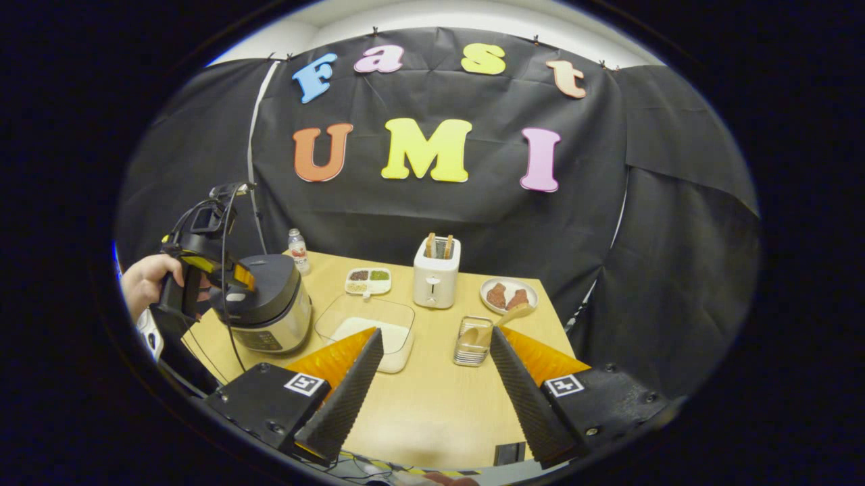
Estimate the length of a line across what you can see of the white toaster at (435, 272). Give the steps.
Real span ≈ 11.9 cm
Opposite edges: (414, 269), (457, 275)
Span in pixels = √((457 - 414)² + (275 - 269)²) = 43 px
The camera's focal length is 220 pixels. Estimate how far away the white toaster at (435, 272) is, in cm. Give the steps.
Distance from the camera = focal length · real span / span in pixels = 220 · 11.9 / 43 = 60.9 cm
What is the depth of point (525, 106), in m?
0.66
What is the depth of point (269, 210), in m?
0.86
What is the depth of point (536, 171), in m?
0.76
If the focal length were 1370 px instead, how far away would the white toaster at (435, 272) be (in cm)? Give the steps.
Distance from the camera = focal length · real span / span in pixels = 1370 · 11.9 / 43 = 379.1 cm
